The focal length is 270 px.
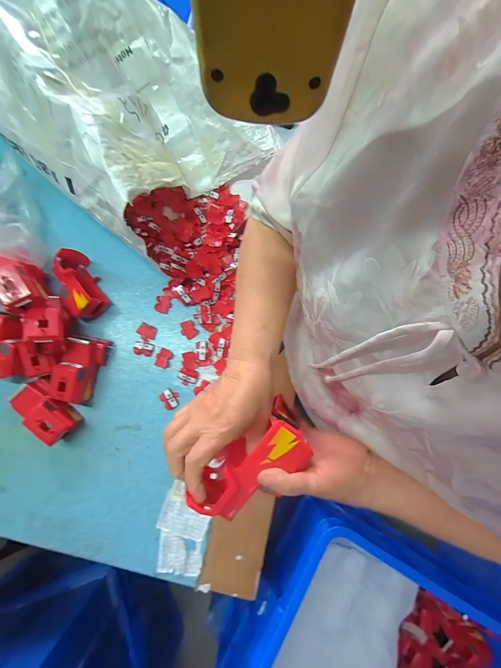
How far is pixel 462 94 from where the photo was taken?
5.20 inches

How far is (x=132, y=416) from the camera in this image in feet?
1.723

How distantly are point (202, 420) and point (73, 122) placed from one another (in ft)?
1.478

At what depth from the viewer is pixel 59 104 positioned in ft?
1.218

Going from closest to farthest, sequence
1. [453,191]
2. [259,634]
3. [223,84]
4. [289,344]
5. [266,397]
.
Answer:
1. [223,84]
2. [453,191]
3. [266,397]
4. [289,344]
5. [259,634]

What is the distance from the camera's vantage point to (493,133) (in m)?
0.125

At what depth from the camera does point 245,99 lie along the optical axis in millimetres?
117

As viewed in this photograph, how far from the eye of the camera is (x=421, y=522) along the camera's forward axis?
10.33 inches

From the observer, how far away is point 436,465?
0.201 metres

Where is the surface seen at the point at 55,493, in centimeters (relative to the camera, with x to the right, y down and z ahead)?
(-35.5, 29.0, 49.1)

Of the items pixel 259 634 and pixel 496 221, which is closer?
pixel 496 221

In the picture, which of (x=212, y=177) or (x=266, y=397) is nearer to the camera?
(x=266, y=397)

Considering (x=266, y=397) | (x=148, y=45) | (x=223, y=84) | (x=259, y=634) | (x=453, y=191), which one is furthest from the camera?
(x=259, y=634)

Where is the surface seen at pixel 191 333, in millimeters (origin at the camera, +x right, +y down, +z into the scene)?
(-120, 0, 551)

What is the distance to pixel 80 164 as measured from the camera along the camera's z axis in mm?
415

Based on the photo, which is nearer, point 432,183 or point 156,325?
point 432,183

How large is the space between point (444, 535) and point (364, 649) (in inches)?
20.78

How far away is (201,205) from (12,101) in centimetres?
32.3

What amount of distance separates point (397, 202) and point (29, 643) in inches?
40.38

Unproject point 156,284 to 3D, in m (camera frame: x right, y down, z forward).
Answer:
(-0.200, -0.105, 0.572)

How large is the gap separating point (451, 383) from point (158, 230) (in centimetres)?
56.1

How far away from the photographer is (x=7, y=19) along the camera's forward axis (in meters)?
0.386

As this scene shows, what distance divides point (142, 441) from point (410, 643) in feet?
2.621
